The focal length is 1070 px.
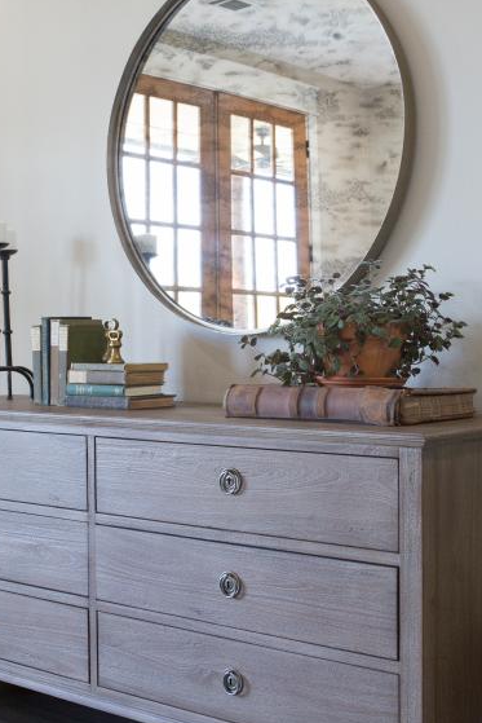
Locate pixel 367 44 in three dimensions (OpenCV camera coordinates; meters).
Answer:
(0.29, -0.73, 2.45)

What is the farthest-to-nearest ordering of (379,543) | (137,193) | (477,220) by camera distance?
1. (137,193)
2. (477,220)
3. (379,543)

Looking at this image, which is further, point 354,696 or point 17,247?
point 17,247

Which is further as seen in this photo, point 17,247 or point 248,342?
point 17,247

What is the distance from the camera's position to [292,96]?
8.48 ft

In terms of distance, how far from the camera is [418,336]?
87.0 inches

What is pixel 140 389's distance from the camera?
8.32 feet

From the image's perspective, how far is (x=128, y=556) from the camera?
7.53ft

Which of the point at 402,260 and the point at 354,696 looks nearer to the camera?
the point at 354,696

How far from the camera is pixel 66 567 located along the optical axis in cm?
243

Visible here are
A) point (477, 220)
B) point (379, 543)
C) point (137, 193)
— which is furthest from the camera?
point (137, 193)

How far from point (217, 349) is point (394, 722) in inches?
44.6

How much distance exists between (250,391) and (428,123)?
731 millimetres

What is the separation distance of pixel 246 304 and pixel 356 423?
718 millimetres

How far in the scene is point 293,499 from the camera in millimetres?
2014

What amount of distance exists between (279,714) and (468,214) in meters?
1.10

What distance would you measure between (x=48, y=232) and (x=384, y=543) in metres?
1.67

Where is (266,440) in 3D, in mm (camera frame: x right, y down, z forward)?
(49, 149, 2042)

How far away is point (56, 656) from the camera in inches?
96.6

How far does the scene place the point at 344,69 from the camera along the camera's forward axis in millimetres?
2491

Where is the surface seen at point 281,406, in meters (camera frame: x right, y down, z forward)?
(0.08, 0.09, 2.15)

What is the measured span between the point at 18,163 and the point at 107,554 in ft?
4.65

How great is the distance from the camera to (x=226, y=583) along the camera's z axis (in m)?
2.11
